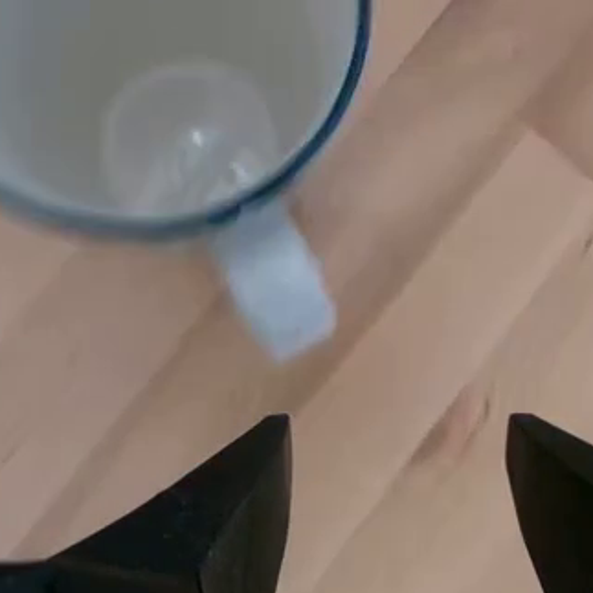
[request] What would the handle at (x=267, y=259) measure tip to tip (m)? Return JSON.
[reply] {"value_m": 0.030}
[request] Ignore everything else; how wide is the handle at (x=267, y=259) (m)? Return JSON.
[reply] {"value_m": 0.018}
